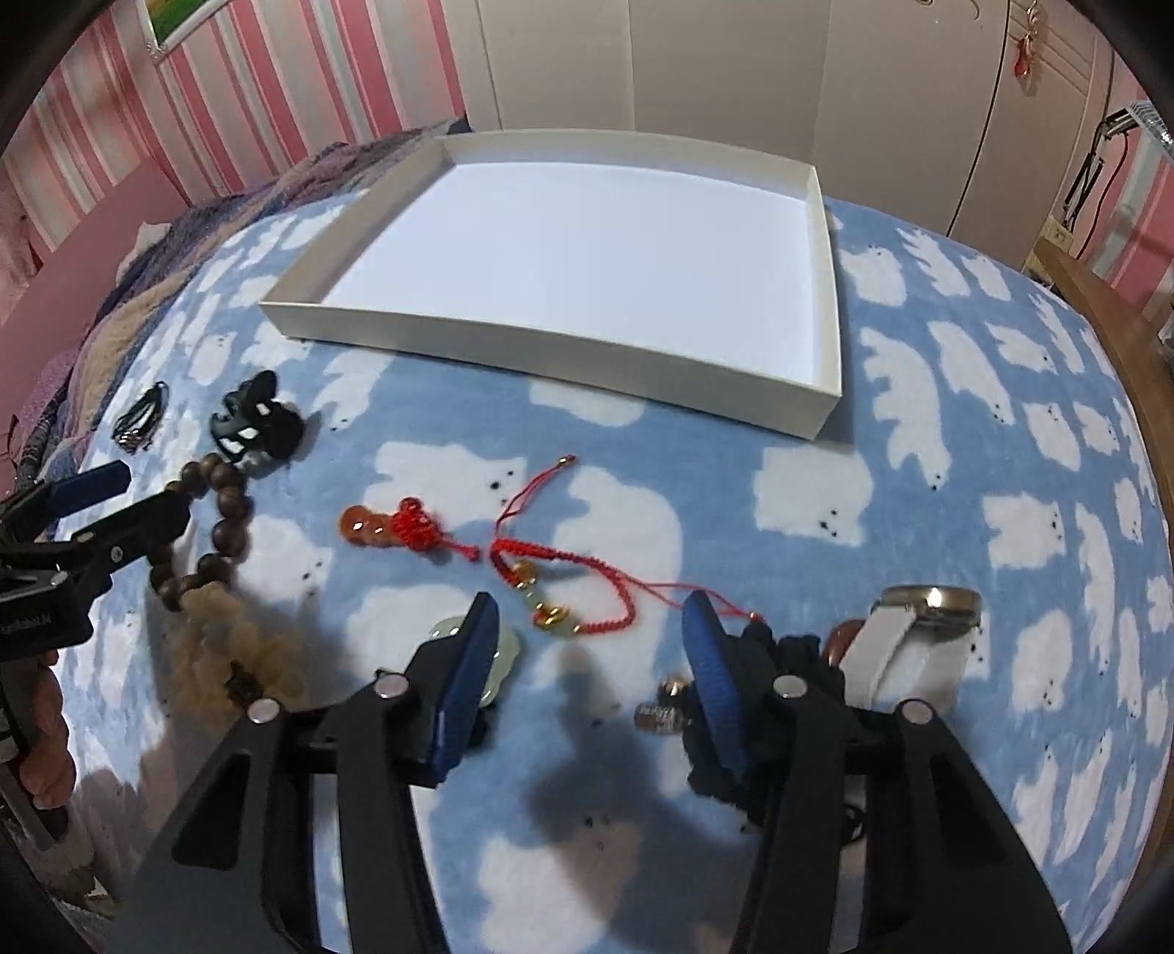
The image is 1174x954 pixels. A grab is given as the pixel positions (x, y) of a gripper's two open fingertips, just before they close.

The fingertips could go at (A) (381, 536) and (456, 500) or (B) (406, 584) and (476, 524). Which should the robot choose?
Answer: A

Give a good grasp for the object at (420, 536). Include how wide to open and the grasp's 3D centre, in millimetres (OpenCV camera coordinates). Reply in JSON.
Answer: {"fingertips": [[393, 566], [459, 504]], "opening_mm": 38, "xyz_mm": [-67, 22, 177]}

